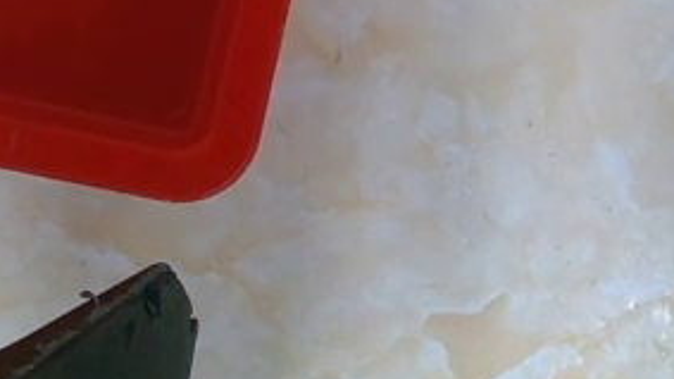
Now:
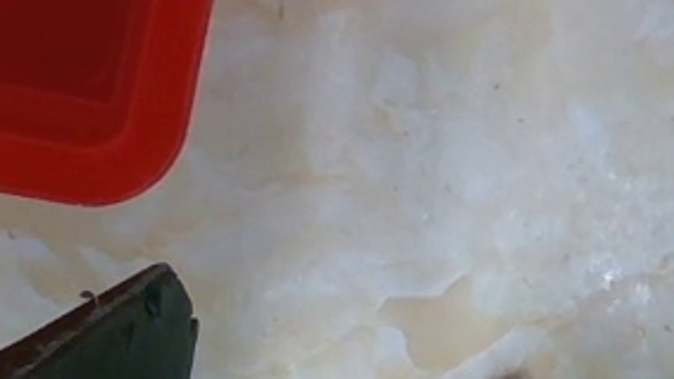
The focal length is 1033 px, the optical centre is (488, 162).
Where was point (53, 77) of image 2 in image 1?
[141, 110]
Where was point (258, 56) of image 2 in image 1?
[318, 94]
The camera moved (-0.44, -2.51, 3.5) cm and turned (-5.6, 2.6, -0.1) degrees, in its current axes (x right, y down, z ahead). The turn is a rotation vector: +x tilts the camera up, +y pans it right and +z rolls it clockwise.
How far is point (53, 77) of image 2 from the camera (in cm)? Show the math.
In image 1: (141, 110)
Lens distortion: small
With the camera's turn undone = (141, 110) rotated by (5.6, -2.6, 0.1) degrees = (84, 6)
Disparity in y = 6 − 77 = -71 px
Pixels from centre = 6 − 162 = -156 px
Depth = (focal length × move down − pixels from centre × move ahead) ÷ disparity = (1033 × (-2.51) − (-156) × 3.5) ÷ (-71) = (-2592.83 − (-546)) ÷ (-71) = -2046.83 ÷ (-71) = 28.8 cm
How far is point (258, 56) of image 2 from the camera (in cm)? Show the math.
In image 1: (318, 94)
Lens distortion: small
With the camera's turn undone = (318, 94) rotated by (5.6, -2.6, 0.1) degrees = (267, -10)
Disparity in y = -10 − 56 = -66 px
Pixels from centre = -10 − 162 = -172 px
Depth = (focal length × move down − pixels from centre × move ahead) ÷ disparity = (1033 × (-2.51) − (-172) × 3.5) ÷ (-66) = (-2592.83 − (-602)) ÷ (-66) = -1990.83 ÷ (-66) = 30.2 cm
